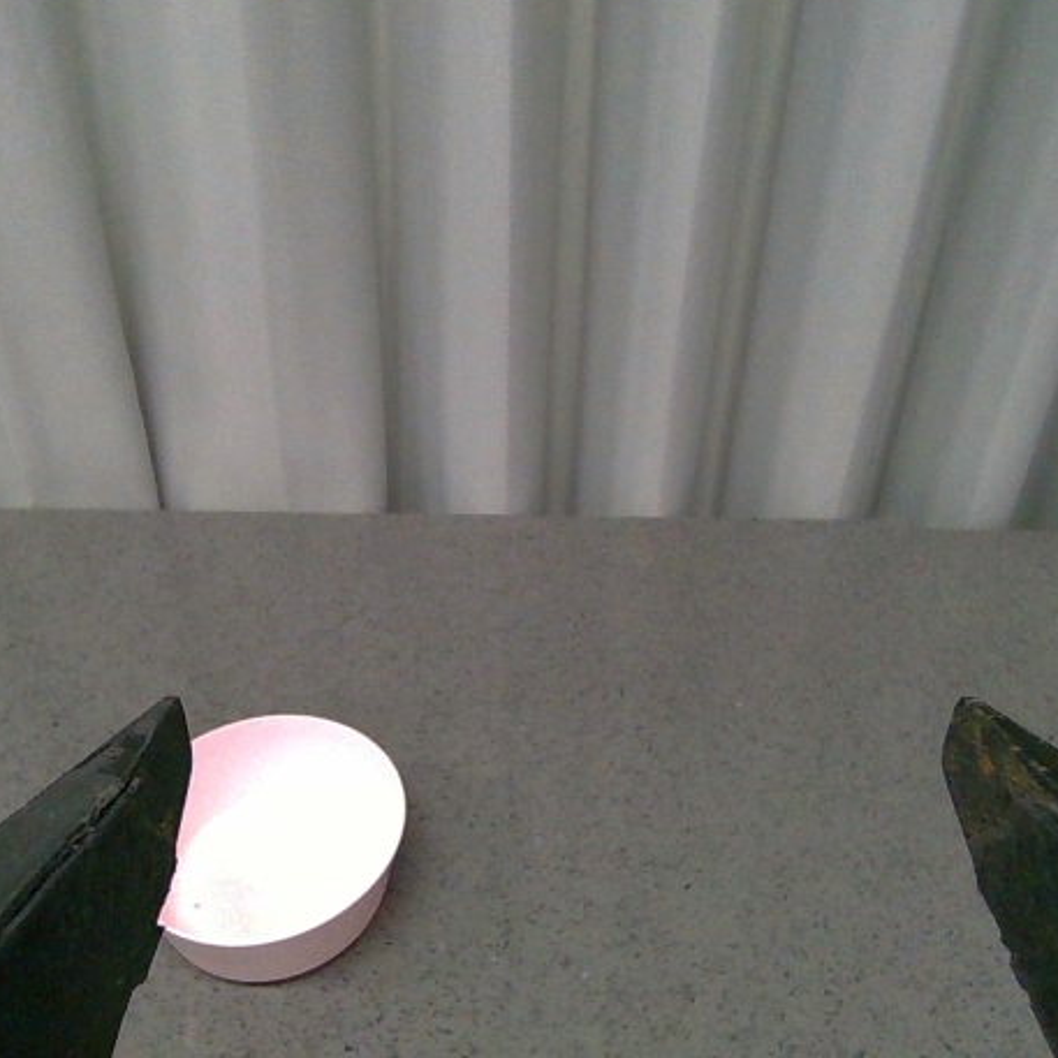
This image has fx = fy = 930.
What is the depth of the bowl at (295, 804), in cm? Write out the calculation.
Actual size ≈ 12.0 cm
Opposite edges: (261, 981), (311, 717)
Size in the image = √((311 - 261)² + (981 - 717)²) = 269 px
Depth = focal length · actual size / size in the image = 930 · 12.0 / 269 = 41.5 cm
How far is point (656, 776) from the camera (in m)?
0.476
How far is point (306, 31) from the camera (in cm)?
53.4
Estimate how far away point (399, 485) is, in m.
0.738
